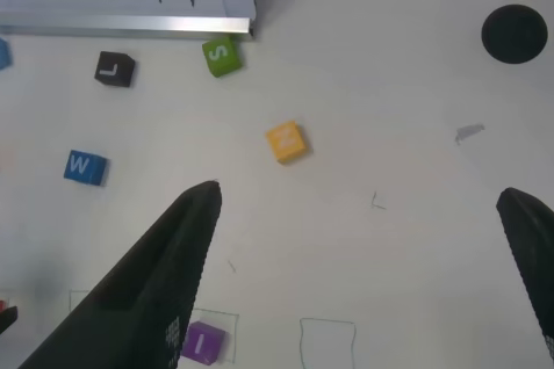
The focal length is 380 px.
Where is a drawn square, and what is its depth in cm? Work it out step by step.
Pixel: (328, 335)
Opposite edges: (301, 346), (354, 347)
Apparent size = √((354 − 301)² + (347 − 346)²) = 53 px
Real size ≈ 4.7 cm
Distance = focal length × real size / apparent size = 380 × 4.7 / 53 = 33.7 cm
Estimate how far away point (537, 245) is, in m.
0.099
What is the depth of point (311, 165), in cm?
35.7
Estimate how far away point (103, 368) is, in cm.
6.6
